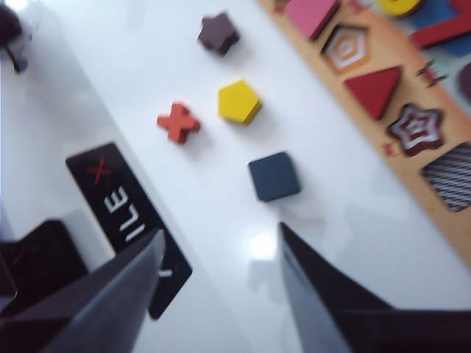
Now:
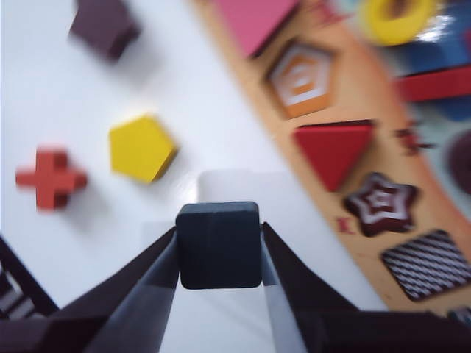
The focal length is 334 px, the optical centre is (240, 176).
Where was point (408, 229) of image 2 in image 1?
[440, 146]
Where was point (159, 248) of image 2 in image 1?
on the gripper
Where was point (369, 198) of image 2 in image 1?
[407, 127]
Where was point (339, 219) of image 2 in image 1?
[385, 145]
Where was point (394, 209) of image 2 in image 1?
[427, 133]
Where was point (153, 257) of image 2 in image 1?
on the gripper
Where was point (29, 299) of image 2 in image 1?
[144, 225]
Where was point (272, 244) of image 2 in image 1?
on the gripper
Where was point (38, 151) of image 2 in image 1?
[173, 103]
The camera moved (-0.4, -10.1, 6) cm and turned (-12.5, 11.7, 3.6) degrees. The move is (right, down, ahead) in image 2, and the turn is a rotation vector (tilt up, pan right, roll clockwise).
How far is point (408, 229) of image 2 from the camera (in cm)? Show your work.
In image 1: (440, 146)
Lens distortion: small
Corrected for the turn = (440, 146) rotated by (12.5, -11.7, -3.6) degrees = (359, 66)
Disparity in y = 66 - 229 = -163 px
Pixels from centre = 66 - 176 = -110 px
Depth = (focal length * move down - pixels from centre * move ahead) / disparity = (334 * (-10.1) - (-110) * 6) / (-163) = (-3373.4 - (-660)) / (-163) = -2713.4 / (-163) = 16.6 cm
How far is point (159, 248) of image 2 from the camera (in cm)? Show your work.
In image 1: it moves with the camera, so can't triangulate
Depth by eye: about 11.6 cm
